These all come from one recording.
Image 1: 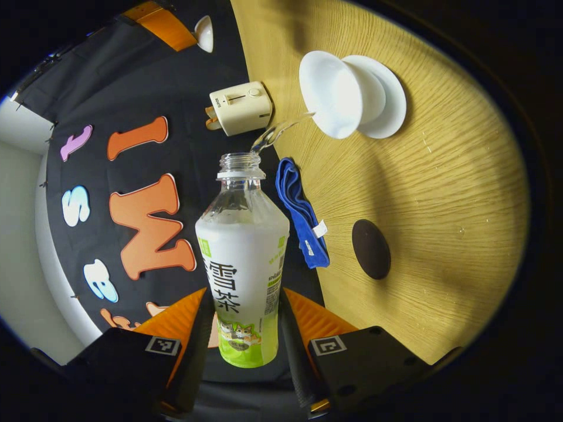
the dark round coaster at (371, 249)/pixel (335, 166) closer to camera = dark round coaster at (371, 249)
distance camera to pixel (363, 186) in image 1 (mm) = 213
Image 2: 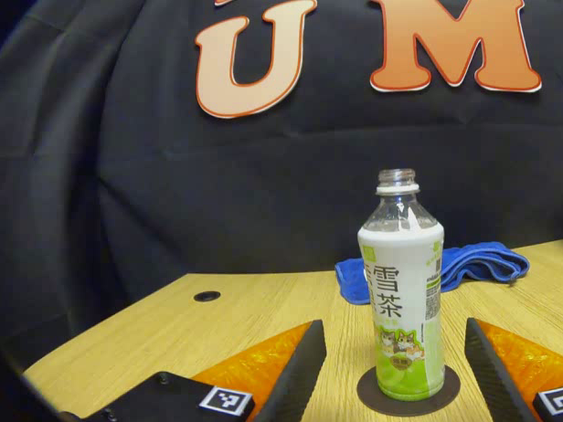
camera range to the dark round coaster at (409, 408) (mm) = 162
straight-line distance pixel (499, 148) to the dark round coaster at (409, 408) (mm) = 522
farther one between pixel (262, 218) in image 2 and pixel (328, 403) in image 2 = pixel (262, 218) in image 2
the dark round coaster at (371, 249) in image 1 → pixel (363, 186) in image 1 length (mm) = 96
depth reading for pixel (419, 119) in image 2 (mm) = 461
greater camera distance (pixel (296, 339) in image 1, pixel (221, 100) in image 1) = pixel (221, 100) in image 1
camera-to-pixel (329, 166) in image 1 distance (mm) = 291
